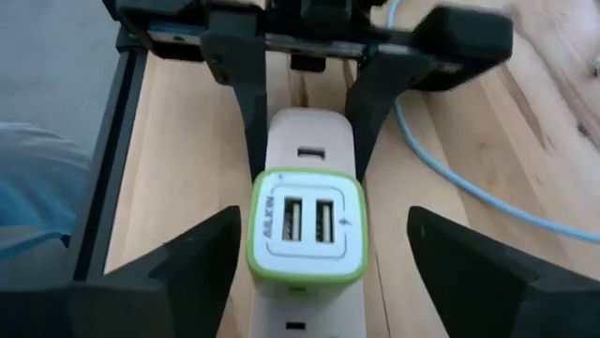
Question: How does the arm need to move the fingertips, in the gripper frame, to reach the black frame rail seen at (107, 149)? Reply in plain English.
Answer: To bring the fingertips to the black frame rail seen at (107, 149), the gripper must move 0.125 m left, 0.003 m up and 0.077 m forward.

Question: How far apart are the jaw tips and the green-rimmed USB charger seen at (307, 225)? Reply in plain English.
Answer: The gap between the jaw tips and the green-rimmed USB charger seen at (307, 225) is about 0.031 m.

